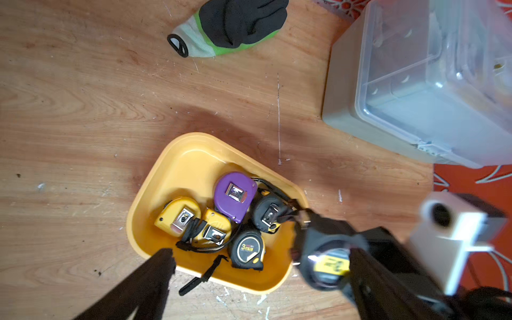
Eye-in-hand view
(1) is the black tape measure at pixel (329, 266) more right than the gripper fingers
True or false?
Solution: True.
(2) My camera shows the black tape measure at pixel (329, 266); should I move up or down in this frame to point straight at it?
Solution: Down.
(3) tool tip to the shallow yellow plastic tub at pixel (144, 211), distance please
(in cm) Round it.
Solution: 22 centimeters.
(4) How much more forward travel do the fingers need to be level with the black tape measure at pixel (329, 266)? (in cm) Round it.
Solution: 4 centimeters.
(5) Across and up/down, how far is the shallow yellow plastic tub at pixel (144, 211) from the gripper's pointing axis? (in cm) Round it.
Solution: Left by 16 centimeters; down by 9 centimeters.
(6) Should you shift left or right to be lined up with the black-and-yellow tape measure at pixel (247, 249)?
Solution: Left.
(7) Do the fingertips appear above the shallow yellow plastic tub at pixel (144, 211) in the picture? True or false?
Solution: False.
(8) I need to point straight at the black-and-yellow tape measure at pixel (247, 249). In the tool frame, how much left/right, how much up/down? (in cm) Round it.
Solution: Left by 2 centimeters; down by 17 centimeters.
